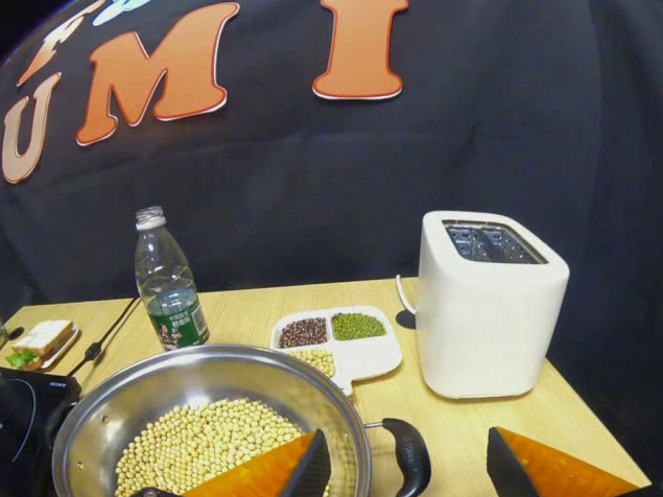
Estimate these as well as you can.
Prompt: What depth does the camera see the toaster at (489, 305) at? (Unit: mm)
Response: 233

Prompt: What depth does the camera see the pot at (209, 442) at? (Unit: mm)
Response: 233

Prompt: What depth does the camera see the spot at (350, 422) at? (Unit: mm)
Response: 188

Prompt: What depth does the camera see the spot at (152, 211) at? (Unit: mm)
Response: 287

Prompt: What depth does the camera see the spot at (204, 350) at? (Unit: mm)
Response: 285

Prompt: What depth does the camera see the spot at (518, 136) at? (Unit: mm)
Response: 546

